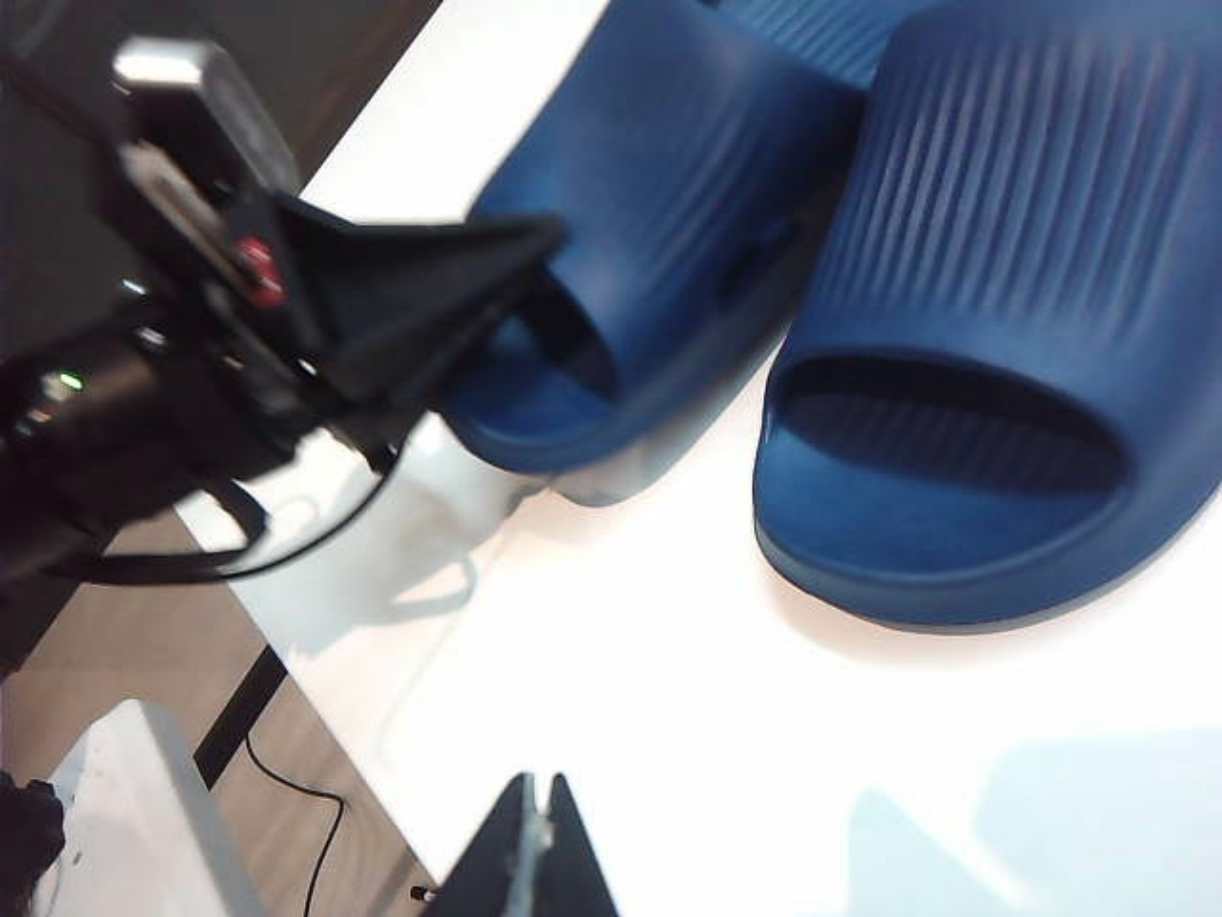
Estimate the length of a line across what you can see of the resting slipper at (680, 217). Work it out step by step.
Real size ≈ 9.1 cm
Edges: (520, 145), (777, 262)
Size in pixels = √((777 - 520)² + (262 - 145)²) = 282 px
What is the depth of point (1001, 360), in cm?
19.0
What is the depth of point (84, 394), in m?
0.231
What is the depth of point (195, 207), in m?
0.212
